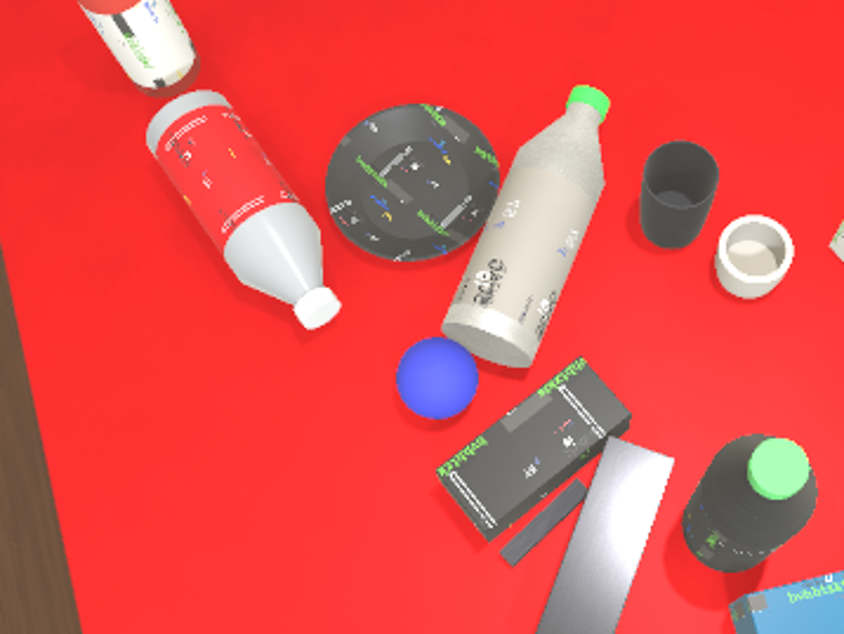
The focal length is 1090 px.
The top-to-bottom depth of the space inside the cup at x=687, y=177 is 7 centimetres.
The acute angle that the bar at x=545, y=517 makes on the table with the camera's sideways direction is 42°.
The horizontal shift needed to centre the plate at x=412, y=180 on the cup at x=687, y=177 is 20 centimetres.
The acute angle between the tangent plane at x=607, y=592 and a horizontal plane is 0°.
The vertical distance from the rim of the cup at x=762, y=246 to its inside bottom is 3 centimetres.
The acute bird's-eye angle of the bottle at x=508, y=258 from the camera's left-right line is 67°.
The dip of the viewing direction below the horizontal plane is 68°.
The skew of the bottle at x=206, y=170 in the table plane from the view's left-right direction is 56°.
